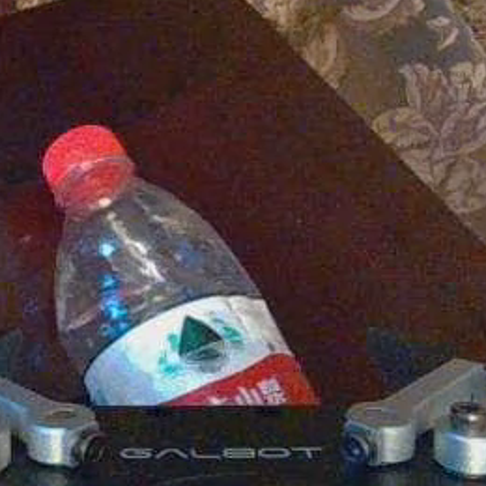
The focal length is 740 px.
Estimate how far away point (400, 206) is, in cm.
43.5
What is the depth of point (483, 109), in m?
1.300
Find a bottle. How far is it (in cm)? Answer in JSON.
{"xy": [167, 322], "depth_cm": 22.1}
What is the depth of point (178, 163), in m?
0.355
